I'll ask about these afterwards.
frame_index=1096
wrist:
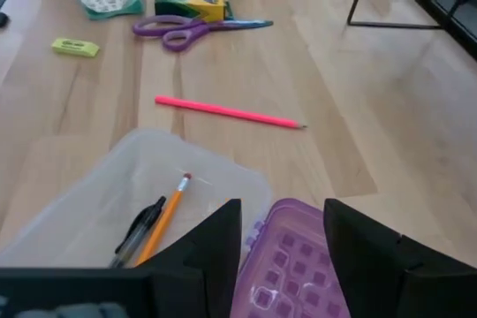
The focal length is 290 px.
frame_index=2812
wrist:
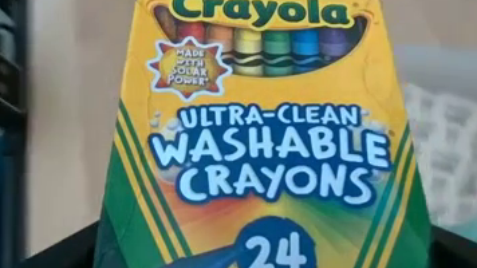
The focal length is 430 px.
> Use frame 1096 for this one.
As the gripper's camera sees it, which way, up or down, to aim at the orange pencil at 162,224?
down
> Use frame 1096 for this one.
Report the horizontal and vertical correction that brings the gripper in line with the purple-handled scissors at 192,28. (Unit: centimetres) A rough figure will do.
left by 10, then up by 9
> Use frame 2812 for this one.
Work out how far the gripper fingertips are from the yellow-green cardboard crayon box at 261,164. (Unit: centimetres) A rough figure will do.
3
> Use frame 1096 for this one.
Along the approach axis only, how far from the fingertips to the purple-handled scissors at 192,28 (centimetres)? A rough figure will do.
34
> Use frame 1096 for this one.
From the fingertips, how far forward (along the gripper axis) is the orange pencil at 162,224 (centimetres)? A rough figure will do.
10
